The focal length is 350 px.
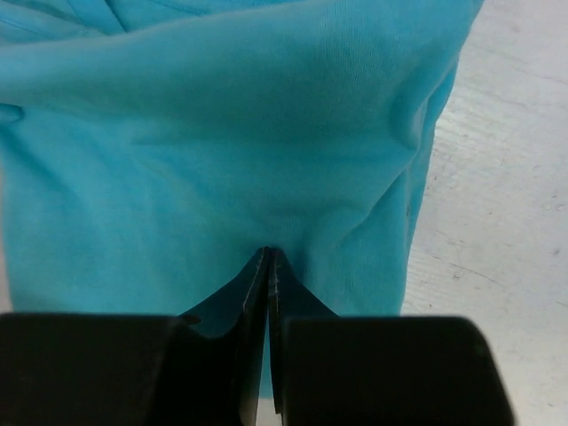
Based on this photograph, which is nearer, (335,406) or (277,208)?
(335,406)

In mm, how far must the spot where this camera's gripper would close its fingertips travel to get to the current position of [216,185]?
39

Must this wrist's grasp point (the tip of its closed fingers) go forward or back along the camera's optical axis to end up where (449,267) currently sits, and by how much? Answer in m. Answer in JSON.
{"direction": "forward", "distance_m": 0.027}

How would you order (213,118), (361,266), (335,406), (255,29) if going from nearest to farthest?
(335,406) → (255,29) → (213,118) → (361,266)

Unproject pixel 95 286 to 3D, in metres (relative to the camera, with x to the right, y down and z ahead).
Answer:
(-0.096, 0.035, 0.176)

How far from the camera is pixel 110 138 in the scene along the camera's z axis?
15.1 cm

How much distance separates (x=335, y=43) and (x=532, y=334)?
0.177 meters

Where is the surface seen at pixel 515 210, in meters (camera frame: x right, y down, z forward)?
(0.110, -0.004, 0.164)

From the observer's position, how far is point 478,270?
174 millimetres

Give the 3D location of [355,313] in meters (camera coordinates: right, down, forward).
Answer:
(0.033, 0.044, 0.161)

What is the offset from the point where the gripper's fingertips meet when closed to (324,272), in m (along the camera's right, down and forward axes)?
(0.024, 0.008, 0.008)

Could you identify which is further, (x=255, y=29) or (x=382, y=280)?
(x=382, y=280)

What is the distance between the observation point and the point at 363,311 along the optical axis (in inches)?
6.31

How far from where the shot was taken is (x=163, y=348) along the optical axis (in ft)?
0.107

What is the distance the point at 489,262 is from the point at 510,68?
90 millimetres

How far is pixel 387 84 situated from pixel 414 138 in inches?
1.03

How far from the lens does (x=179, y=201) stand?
6.20 inches

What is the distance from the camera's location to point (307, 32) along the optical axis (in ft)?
0.354

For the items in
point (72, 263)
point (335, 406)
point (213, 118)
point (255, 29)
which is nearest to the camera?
point (335, 406)

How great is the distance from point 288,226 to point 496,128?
0.343 ft

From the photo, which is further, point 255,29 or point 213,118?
point 213,118

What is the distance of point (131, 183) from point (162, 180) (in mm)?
17

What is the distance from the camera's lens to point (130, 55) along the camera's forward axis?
0.115m

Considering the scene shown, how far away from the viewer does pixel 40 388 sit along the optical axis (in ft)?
0.100

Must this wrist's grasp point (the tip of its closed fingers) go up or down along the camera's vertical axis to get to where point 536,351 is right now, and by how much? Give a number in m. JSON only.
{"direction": "down", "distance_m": 0.054}

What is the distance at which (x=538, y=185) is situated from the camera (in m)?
0.160

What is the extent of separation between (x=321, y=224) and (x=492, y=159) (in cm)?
8.7
